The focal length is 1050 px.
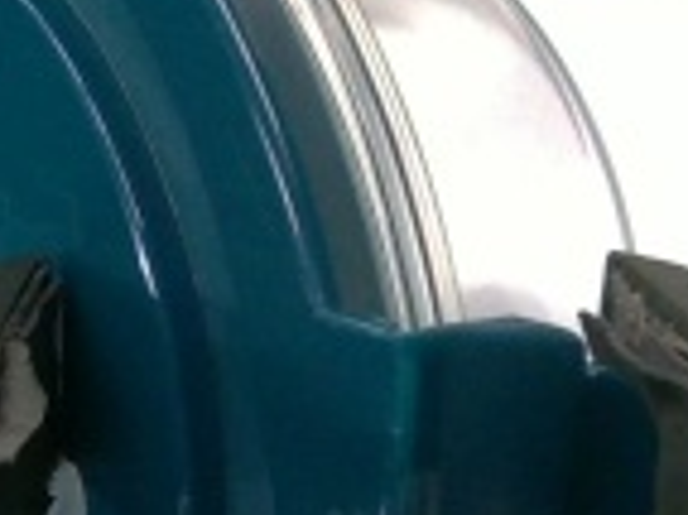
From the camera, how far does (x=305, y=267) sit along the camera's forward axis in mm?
74

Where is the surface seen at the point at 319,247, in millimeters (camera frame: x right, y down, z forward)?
(-2, -1, 74)

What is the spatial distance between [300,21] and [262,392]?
0.094 feet

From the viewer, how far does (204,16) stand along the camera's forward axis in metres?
0.08

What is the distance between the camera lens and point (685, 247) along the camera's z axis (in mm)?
203

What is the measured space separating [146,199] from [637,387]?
0.04 meters

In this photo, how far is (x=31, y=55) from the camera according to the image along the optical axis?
0.10 meters

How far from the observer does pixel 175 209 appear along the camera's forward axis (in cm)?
8.5

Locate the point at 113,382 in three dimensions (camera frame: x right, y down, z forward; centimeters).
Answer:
(-2.1, 1.1, 9.3)

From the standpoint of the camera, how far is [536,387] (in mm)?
75

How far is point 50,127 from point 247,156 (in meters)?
0.03

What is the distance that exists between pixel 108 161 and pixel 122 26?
12mm

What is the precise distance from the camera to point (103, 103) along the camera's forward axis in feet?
0.29

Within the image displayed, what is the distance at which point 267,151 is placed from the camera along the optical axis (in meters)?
0.08

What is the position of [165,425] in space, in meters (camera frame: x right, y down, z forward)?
(-0.015, 0.014, 0.086)

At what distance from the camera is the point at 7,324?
0.08 metres
